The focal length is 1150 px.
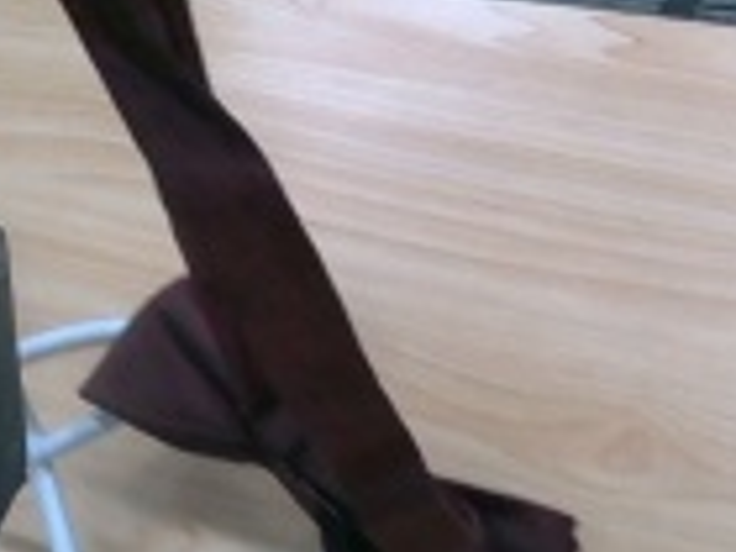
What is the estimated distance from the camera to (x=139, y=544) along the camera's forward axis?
27.2 cm

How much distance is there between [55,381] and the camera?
0.316 meters

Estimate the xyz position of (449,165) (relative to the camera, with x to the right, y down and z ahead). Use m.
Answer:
(0.026, -0.035, 0.357)

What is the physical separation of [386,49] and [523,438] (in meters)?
0.180

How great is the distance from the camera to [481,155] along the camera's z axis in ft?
1.173

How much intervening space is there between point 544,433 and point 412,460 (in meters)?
0.106

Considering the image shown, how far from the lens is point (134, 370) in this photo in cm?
26.4

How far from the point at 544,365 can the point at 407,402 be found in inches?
1.43

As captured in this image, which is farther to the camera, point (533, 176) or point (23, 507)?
point (533, 176)

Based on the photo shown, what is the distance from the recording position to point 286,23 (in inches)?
16.99

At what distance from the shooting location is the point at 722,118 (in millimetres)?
356

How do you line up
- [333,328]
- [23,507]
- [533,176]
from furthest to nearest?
[533,176], [23,507], [333,328]

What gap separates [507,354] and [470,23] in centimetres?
16.0

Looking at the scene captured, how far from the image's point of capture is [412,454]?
17.9 cm

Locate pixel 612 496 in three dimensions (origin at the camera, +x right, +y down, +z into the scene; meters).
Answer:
(0.056, 0.051, 0.265)

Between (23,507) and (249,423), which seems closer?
(249,423)

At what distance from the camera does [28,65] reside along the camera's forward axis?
43.6 centimetres

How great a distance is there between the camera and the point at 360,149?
369 millimetres

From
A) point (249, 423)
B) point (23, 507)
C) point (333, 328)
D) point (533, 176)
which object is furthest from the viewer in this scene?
point (533, 176)

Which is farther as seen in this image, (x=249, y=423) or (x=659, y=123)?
(x=659, y=123)

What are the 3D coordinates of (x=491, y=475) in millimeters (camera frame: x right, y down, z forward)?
(29, 47, 272)

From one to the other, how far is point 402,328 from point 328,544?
7.7 centimetres

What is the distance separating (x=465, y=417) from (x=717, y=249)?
3.50 inches
